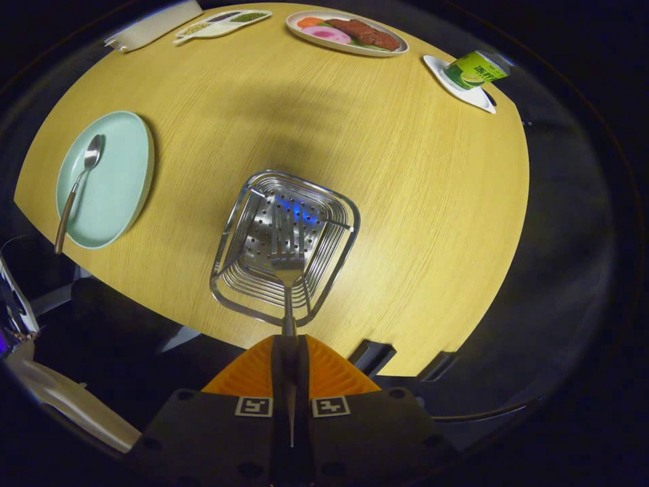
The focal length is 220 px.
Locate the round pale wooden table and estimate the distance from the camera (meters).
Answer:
(409, 223), 0.254 meters

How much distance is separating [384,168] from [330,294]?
178mm

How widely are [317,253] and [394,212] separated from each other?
10.6 centimetres

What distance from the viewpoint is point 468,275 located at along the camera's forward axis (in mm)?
283

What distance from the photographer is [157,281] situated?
0.215 meters

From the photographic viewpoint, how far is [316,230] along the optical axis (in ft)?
0.731

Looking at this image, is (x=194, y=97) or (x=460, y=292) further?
(x=460, y=292)

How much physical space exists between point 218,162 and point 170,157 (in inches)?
2.61

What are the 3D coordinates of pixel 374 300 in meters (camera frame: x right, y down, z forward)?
(0.063, 0.080, 0.262)

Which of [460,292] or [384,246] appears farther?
[460,292]

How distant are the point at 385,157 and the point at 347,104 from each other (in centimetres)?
9.0

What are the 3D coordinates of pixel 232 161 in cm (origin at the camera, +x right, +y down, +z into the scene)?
(-9.6, -10.4, 21.0)

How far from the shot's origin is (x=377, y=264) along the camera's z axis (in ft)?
0.836

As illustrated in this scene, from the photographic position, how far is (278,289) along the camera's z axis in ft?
0.756

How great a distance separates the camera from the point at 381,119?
229 millimetres

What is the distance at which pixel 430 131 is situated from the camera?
24.1cm

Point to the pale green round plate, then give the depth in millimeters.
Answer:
(125, 182), 182 millimeters

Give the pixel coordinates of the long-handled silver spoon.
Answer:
[92, 154]

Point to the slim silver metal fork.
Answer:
[288,270]

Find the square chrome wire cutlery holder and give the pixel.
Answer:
(233, 230)

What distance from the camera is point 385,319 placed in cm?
26.9

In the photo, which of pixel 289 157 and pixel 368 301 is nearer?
pixel 289 157
